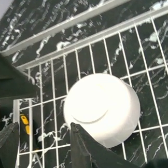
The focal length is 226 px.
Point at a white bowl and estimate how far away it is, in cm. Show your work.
Position in the image: (101, 109)
Edge pixels: (70, 88), (137, 126)
Size in the image = sqrt((137 - 70)^2 + (126 - 88)^2) = 77 px
True size ≈ 10.5 cm
Depth = focal length * true size / size in the image = 226 * 10.5 / 77 = 30.8 cm
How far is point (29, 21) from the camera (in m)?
0.57
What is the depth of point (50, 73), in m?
0.48
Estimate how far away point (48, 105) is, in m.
0.46
